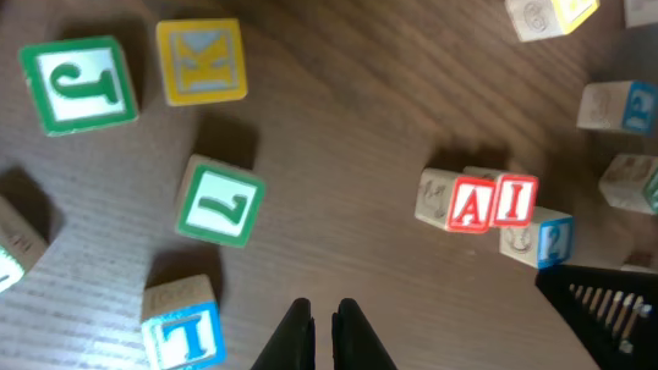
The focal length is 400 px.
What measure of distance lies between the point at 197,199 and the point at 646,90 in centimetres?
28.0

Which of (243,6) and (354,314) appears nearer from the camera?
(354,314)

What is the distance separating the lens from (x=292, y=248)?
21.0cm

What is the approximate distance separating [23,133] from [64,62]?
0.147 ft

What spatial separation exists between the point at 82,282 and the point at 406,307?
0.177m

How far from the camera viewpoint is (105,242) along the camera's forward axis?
17.4cm

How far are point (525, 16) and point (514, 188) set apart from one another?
3.97 inches

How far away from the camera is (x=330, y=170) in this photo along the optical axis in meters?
0.211

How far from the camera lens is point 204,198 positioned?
158 mm

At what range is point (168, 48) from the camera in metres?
0.143

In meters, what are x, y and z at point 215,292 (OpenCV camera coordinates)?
(-0.057, 0.054, 0.198)

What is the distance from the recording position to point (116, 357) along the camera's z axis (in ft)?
0.607

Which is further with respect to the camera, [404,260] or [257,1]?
[404,260]

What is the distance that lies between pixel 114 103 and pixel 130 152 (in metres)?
0.036

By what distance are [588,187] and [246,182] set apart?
0.261 metres

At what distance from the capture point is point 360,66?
206 mm

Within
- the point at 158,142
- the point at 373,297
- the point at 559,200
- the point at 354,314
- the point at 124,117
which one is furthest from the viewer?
the point at 559,200

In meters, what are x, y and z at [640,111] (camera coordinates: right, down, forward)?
(0.199, -0.047, 0.255)

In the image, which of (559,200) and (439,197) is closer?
(439,197)

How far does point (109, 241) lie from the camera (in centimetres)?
17.5

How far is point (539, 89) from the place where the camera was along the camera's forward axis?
25.8 cm

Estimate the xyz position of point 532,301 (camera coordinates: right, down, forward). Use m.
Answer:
(0.149, 0.085, 0.293)

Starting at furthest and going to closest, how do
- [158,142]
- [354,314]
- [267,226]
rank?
[267,226] → [158,142] → [354,314]
